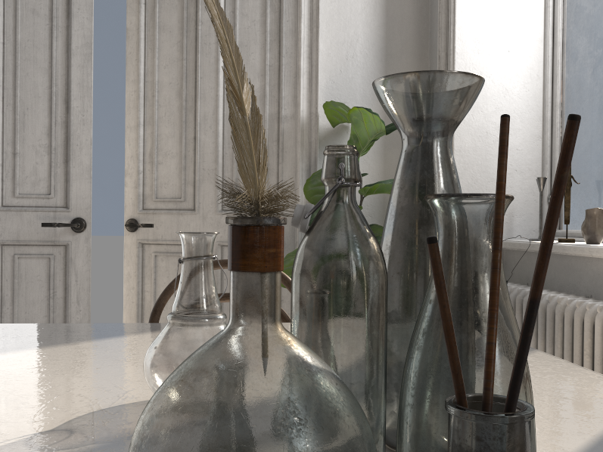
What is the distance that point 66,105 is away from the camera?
344cm

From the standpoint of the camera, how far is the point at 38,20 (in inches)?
135

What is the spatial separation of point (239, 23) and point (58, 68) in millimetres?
1000

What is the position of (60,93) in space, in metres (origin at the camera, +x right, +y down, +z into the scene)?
(-1.25, -0.69, 3.44)

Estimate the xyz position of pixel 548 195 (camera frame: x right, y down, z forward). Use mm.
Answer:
(1213, -151, 3356)

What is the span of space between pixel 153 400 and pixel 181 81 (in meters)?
3.56

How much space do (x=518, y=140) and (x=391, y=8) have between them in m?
0.99

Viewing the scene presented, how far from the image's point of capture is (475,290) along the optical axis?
472 mm

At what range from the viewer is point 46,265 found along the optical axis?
3437 mm

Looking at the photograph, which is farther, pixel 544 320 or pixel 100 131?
pixel 100 131

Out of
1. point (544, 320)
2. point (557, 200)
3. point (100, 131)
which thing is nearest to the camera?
point (557, 200)

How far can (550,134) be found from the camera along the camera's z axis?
132 inches

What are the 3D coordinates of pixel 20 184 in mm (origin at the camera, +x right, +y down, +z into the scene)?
(-1451, -217, 3415)

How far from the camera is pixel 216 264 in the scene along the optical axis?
166 cm

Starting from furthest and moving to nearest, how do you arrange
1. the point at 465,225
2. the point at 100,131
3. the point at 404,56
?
the point at 100,131 → the point at 404,56 → the point at 465,225

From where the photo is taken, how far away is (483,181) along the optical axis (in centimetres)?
334

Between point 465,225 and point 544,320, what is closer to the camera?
point 465,225

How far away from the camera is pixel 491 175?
3.35 meters

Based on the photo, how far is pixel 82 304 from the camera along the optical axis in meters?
3.44

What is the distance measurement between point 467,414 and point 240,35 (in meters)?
3.64

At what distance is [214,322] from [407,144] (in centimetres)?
32

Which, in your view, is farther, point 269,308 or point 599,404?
point 599,404

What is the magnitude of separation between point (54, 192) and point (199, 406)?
10.9 ft
